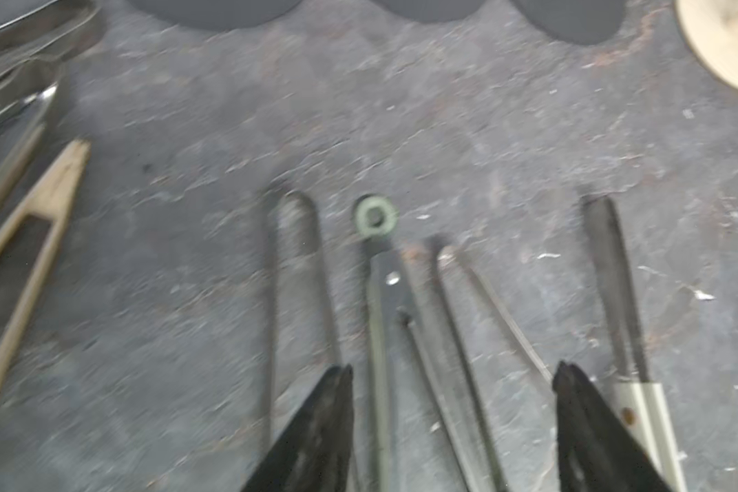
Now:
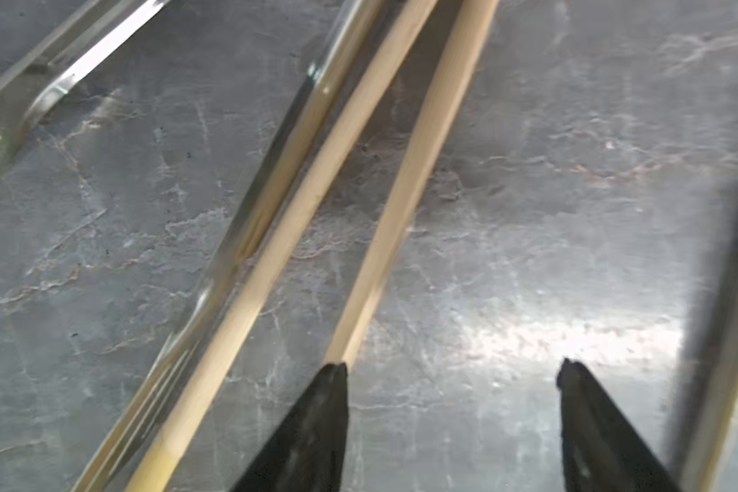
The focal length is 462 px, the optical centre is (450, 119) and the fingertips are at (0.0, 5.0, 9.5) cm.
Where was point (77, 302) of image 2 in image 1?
out of view
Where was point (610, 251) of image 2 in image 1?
[186, 360]
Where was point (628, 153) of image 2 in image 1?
[189, 290]
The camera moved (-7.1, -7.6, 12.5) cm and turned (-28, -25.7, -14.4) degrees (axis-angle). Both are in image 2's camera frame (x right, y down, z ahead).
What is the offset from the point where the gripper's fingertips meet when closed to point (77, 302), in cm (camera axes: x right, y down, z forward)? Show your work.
Match in image 1: out of view, so can't triangulate
Estimated depth ~ 15.5 cm
Right of the camera ~ -12.5 cm
Down from the camera ~ 5.7 cm
Offset = (right, down, depth) - fingertips = (-12.5, 5.7, 15.5) - (0.0, 5.0, 9.5) = (-12.5, 0.7, 6.0) cm
Between the fingers? no
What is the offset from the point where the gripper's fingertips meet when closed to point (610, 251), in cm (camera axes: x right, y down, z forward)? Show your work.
Match in image 1: (186, 360)
Lens distortion: small
Corrected for the turn = (186, 360) rotated by (28, 25.7, 14.4) degrees = (415, 67)
Shift in x = 415 - 610 = -195 px
Pixels from centre = 415 - 450 = -35 px
Depth = (focal length * move right - pixels from centre * move ahead) / shift = (462 * (-7.1) - (-35) * 12.5) / (-195) = (-3280.2 - (-437.5)) / (-195) = -2842.7 / (-195) = 14.6 cm
Right of the camera ~ 5.1 cm
Down from the camera ~ 3.9 cm
Offset = (right, down, depth) - fingertips = (5.1, 3.9, 14.6) - (0.0, 5.0, 9.5) = (5.1, -1.1, 5.1) cm
Between the fingers? no
